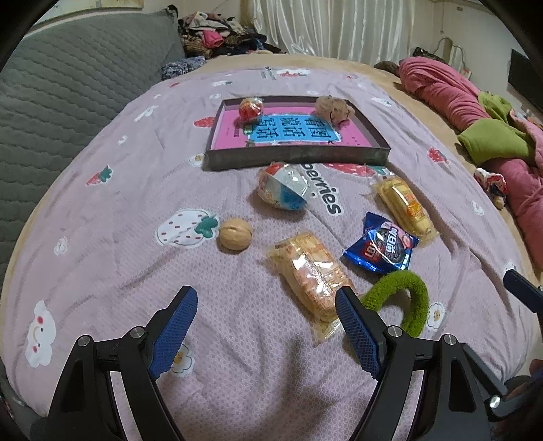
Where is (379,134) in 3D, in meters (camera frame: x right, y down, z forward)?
(0.209, -0.184, 0.321)

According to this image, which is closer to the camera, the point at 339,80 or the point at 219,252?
the point at 219,252

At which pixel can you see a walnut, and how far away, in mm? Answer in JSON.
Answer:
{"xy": [235, 234], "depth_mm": 208}

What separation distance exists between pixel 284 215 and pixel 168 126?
37.1cm

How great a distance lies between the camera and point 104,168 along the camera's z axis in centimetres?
31.3

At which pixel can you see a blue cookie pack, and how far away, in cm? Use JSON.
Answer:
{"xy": [382, 247], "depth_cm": 18.2}

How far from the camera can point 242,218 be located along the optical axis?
240mm

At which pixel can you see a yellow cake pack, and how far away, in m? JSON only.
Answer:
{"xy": [404, 207], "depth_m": 0.212}

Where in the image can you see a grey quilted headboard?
[68, 85]

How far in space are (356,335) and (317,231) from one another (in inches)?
5.90

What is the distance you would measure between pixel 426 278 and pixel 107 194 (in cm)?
46.9

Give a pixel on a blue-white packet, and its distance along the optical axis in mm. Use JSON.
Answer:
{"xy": [283, 191], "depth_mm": 217}

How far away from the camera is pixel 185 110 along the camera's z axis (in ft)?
1.461

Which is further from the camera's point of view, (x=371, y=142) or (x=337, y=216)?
(x=371, y=142)

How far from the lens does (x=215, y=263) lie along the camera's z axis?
8.15 inches

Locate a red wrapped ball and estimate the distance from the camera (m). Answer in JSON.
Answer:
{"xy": [250, 109], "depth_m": 0.349}

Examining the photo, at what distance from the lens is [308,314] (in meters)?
0.168

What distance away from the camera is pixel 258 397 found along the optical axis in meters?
0.130

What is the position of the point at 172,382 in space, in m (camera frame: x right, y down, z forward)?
(-0.086, 0.135, 0.138)

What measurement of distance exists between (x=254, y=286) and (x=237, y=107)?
1.397ft

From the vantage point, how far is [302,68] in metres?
0.722

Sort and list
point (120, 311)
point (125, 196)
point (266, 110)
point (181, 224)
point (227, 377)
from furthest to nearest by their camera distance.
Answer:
1. point (266, 110)
2. point (125, 196)
3. point (181, 224)
4. point (120, 311)
5. point (227, 377)

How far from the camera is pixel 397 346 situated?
0.201 ft
